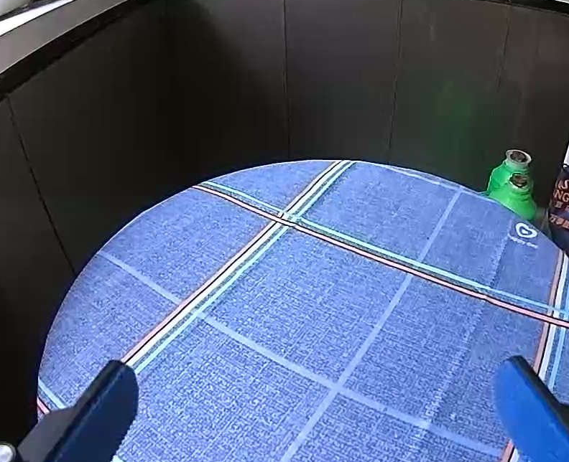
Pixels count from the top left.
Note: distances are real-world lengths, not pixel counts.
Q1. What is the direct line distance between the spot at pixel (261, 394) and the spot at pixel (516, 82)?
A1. 115.1 cm.

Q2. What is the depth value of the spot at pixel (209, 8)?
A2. 106.3 cm.

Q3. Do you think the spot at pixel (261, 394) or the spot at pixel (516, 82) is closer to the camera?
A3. The spot at pixel (261, 394).

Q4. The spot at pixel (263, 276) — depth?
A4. 44.4 cm.

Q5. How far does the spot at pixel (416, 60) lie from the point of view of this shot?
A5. 109.4 cm.

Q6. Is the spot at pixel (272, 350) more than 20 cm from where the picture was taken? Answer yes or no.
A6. Yes.

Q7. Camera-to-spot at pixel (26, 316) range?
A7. 58.2 cm.

